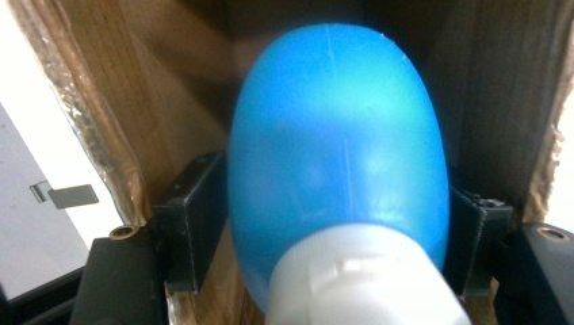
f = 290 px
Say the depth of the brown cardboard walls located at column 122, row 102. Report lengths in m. 0.061 meters.
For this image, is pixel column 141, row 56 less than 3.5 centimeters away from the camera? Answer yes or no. No.
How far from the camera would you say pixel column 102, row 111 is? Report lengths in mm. 62 millimeters.
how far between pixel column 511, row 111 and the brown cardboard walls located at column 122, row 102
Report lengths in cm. 8.2 centimeters.
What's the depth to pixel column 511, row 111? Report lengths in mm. 62 millimeters.
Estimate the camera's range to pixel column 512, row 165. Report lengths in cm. 6.5 centimeters.
